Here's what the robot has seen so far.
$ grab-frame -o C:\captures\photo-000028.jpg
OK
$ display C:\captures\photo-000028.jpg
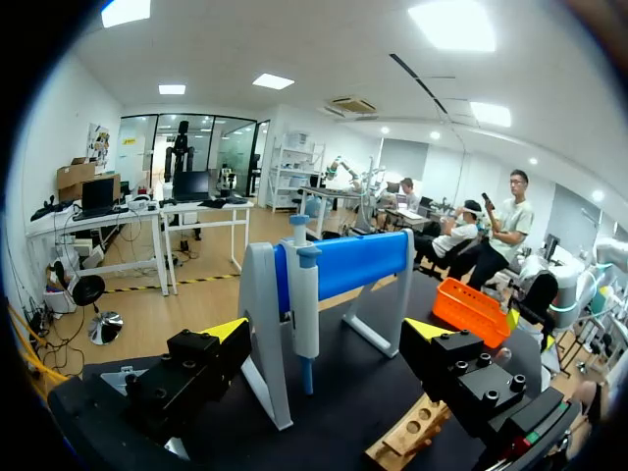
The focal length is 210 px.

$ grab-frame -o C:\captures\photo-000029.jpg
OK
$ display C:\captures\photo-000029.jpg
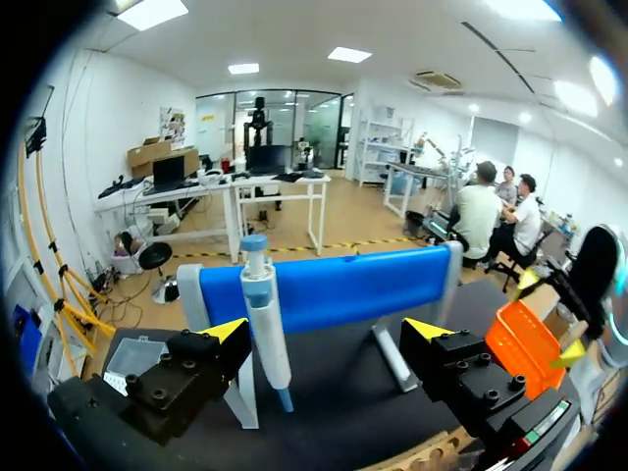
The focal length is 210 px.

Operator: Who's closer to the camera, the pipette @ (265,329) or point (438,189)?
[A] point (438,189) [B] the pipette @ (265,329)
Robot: B
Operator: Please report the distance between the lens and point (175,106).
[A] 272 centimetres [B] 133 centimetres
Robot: A
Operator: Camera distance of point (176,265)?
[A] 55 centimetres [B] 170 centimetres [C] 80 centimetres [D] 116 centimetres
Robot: B
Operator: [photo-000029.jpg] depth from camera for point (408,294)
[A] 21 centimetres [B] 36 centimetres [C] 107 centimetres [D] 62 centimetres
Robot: A
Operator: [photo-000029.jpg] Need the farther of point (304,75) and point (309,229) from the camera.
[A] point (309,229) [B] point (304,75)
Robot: B
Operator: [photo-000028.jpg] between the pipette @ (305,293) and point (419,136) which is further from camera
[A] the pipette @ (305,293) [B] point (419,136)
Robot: B
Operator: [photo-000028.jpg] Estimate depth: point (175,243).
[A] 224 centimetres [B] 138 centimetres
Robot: A
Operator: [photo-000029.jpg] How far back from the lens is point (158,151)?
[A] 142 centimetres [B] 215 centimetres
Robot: B
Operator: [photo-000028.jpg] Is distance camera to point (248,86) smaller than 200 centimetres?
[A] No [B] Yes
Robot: A
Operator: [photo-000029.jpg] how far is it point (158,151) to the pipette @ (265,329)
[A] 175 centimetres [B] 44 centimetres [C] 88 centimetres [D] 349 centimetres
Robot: D
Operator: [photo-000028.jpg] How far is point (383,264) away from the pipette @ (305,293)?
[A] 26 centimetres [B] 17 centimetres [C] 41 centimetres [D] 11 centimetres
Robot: B
